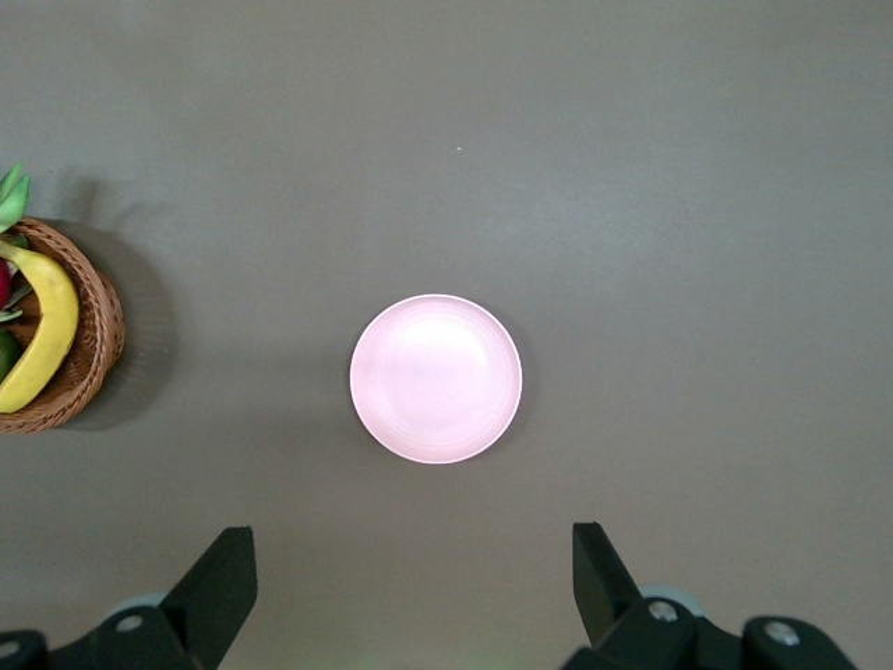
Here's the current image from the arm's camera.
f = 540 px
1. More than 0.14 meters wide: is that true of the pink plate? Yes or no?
yes
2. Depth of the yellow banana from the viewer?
0.585 meters
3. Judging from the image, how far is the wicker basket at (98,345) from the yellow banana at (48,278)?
0.093 meters
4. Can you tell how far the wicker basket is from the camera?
0.584 meters
